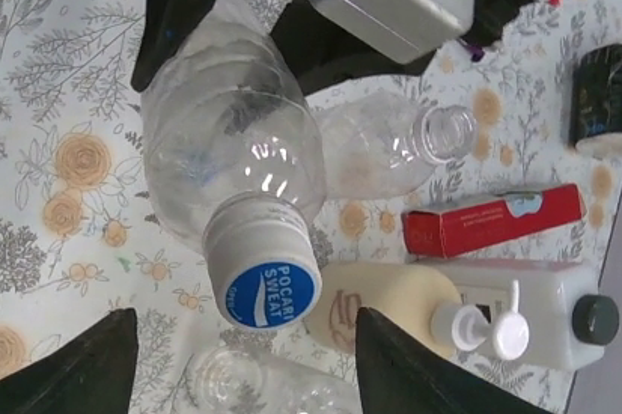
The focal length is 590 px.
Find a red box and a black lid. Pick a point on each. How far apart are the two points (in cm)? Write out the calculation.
Red box: at (476, 223), depth ≈ 53.2 cm
Black lid: at (597, 310), depth ≈ 40.4 cm
Difference in the image plane ≈ 7.4 cm
Depth difference = 53.2 − 40.4 = 12.8 cm
Straight-line distance = √(difference in the image plane² + depth difference²) = √(7.4² + 12.8²) = 14.8 cm
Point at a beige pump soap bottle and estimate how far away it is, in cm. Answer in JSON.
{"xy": [411, 295], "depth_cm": 40.6}
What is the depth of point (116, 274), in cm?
43.7
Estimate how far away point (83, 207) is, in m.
0.425
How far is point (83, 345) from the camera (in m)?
0.114
